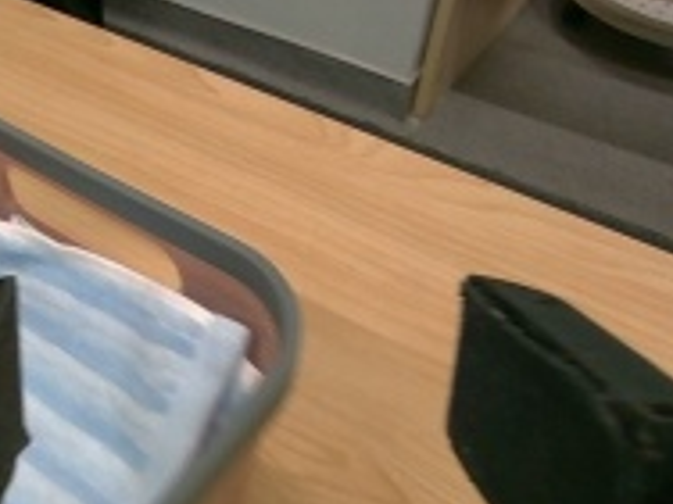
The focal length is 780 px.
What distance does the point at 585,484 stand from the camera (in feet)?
0.257

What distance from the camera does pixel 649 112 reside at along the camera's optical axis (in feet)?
5.288

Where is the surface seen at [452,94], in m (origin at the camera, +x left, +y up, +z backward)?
(-0.213, 0.302, -1.585)

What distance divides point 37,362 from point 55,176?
6.3 centimetres

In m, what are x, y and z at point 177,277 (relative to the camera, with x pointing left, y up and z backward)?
(0.052, -0.008, -0.249)

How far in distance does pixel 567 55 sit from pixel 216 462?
1.701 m

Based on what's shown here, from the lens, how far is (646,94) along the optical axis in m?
1.661

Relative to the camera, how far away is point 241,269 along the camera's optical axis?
0.728ft

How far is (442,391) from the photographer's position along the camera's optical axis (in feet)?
1.021

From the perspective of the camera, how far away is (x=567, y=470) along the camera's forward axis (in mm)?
81

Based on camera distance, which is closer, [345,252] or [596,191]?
[345,252]

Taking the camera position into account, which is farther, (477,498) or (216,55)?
(216,55)

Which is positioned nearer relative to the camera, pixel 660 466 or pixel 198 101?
pixel 660 466

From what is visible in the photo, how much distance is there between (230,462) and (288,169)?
0.237 m

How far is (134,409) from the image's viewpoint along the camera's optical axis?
0.746 feet

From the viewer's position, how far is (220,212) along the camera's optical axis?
0.370 meters

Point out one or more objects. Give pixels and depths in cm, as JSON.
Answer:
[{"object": "towel", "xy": [102, 341], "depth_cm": 24.1}, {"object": "tub", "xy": [205, 234], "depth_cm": 22.7}]

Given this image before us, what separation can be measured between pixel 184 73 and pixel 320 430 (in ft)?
0.833
